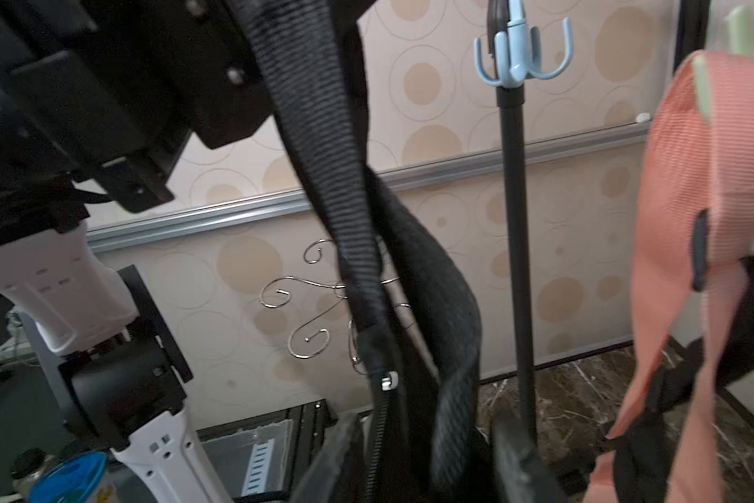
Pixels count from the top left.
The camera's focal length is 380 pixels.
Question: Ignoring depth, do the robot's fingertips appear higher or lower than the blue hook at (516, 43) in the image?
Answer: In the image, the robot's fingertips appear lower than the blue hook at (516, 43).

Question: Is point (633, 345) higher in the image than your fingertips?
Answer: Yes.

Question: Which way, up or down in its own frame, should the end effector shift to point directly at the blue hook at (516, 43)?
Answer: To aim directly at the blue hook at (516, 43), the end effector must shift, in its own frame, up.

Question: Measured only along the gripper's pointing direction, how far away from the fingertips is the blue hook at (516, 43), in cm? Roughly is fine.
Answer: The axial distance from the jaws to the blue hook at (516, 43) is 27 cm.

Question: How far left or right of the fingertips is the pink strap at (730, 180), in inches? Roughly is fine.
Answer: Seen from the wrist camera, the pink strap at (730, 180) is offset from the fingertips by 4 in right.

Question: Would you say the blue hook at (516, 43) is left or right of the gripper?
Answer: Relative to the gripper, the blue hook at (516, 43) is on the right.

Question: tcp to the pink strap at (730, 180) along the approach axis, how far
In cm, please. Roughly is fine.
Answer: Measured along the approach axis, the fingertips are short of the pink strap at (730, 180) by 6 cm.

